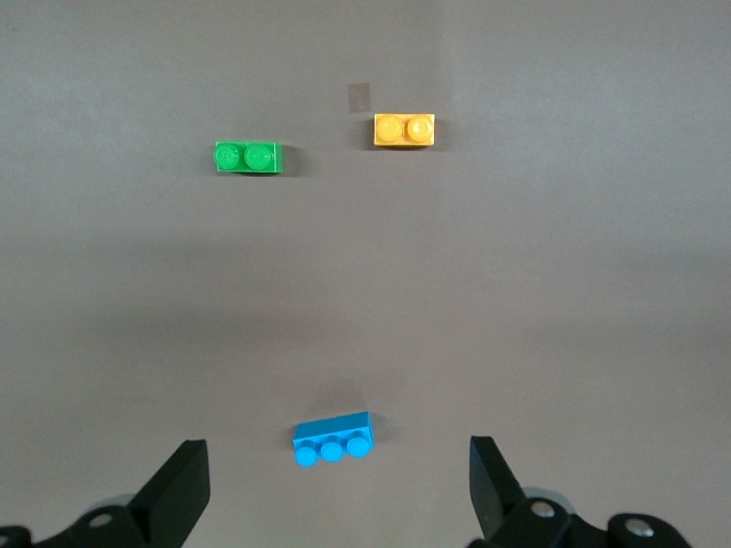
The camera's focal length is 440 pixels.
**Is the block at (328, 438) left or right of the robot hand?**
Left.

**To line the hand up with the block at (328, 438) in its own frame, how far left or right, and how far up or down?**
4.0 centimetres left; 16.6 centimetres down.

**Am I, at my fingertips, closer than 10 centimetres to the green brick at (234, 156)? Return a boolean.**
False

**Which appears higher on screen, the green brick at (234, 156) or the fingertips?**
The green brick at (234, 156).

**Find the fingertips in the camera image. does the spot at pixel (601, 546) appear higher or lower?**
Lower.

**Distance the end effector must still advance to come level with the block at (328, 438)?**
36.3 centimetres.

